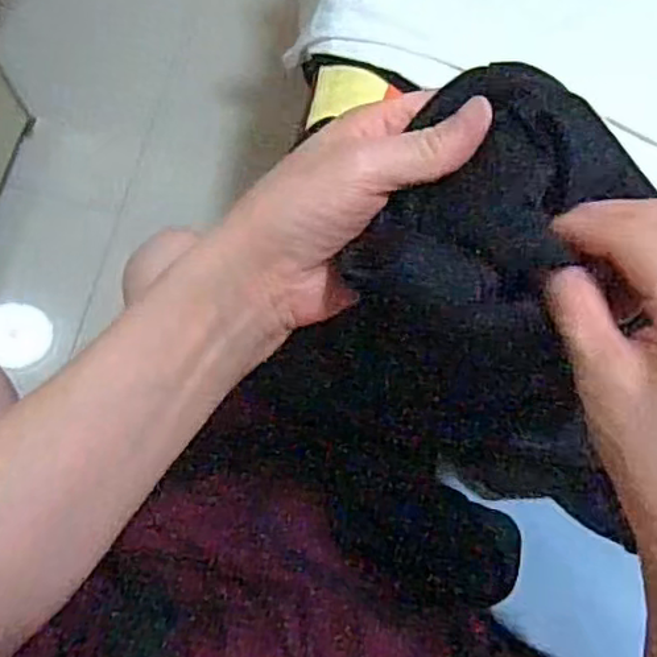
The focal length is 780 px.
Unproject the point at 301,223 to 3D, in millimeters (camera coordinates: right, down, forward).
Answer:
(-11, -40, 287)

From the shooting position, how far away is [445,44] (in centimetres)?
70.3

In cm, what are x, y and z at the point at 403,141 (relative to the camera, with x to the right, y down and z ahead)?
(2.7, -7.0, 28.4)

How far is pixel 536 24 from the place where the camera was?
703mm

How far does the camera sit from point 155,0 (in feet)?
4.49

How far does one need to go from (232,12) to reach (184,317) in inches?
50.31

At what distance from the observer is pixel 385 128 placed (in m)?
0.30

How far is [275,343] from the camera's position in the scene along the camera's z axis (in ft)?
1.03

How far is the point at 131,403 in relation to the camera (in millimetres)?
294

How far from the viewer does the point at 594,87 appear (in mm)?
695

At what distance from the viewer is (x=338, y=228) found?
11.43 inches

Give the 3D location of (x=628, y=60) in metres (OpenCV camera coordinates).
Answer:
(0.272, -0.248, 0.703)

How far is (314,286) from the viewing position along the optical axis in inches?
11.88
